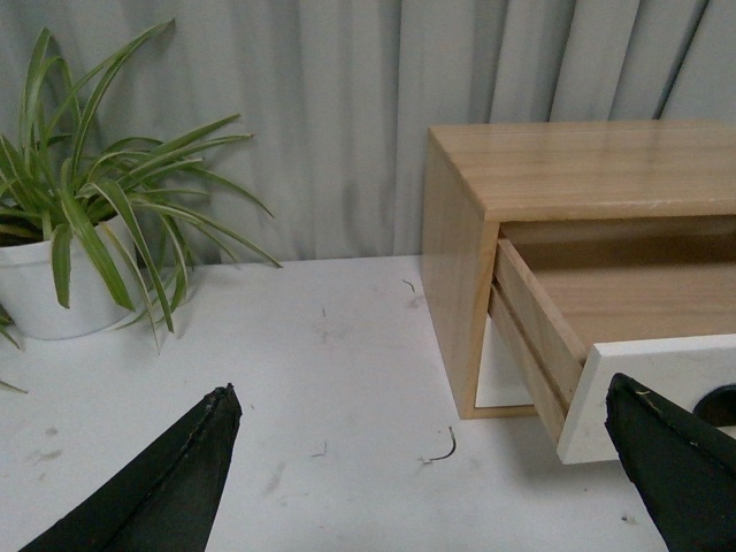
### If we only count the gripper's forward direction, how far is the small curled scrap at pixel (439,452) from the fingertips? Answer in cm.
18.9

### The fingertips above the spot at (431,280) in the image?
no

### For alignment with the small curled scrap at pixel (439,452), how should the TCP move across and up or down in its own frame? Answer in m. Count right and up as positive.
(0.053, -0.253)

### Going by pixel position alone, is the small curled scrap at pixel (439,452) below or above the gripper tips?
below

